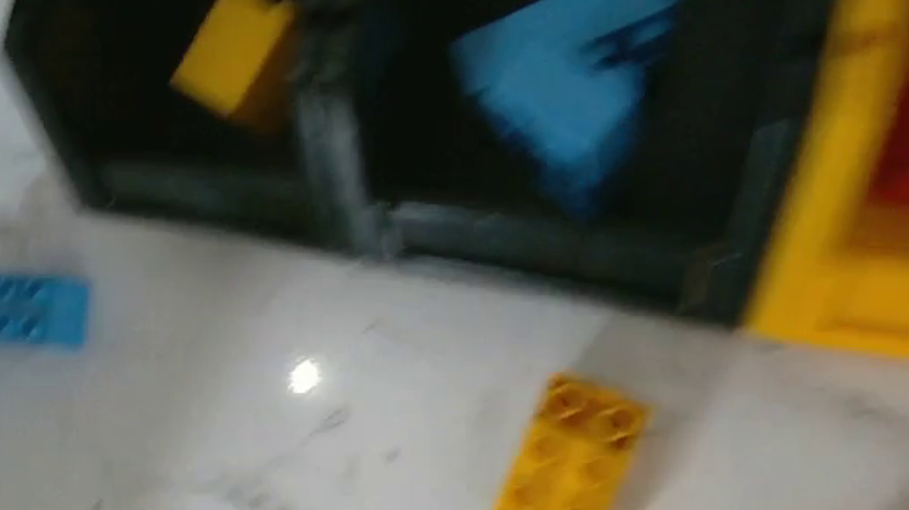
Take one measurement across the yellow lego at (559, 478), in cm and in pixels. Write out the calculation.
Physical span ≈ 3.1 cm
Edges: (517, 459), (612, 502)
Apparent span = √((612 − 517)² + (502 − 459)²) = 104 px
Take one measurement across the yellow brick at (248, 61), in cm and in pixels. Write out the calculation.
Physical span ≈ 4.7 cm
Edges: (219, 114), (283, 0)
Apparent span = √((283 − 219)² + (114 − 0)²) = 131 px
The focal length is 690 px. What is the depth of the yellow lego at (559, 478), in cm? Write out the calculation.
Depth = focal length × physical span / apparent span = 690 × 3.1 / 104 = 20.6 cm
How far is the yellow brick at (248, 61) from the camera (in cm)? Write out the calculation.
Depth = focal length × physical span / apparent span = 690 × 4.7 / 131 = 24.8 cm
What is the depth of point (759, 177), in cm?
15.7
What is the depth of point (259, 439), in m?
0.268
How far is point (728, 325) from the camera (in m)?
0.188
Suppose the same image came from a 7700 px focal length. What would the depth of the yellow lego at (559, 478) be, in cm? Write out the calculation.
Depth = focal length × physical span / apparent span = 7700 × 3.1 / 104 = 229.5 cm
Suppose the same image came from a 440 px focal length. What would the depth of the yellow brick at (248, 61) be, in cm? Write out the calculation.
Depth = focal length × physical span / apparent span = 440 × 4.7 / 131 = 15.8 cm
